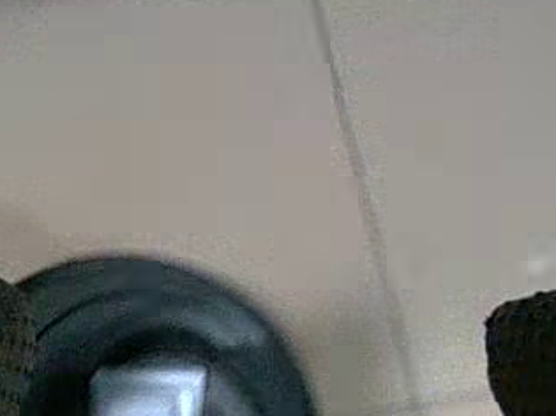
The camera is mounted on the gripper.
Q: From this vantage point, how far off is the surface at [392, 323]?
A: Around 0.663 m.
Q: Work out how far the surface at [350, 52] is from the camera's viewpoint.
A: Close to 0.771 m.
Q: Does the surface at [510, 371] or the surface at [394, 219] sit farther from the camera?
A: It would be the surface at [394, 219].
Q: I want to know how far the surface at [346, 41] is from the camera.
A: I'd say 0.776 m.
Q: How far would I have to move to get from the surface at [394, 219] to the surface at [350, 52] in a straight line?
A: They're about 0.195 m apart.
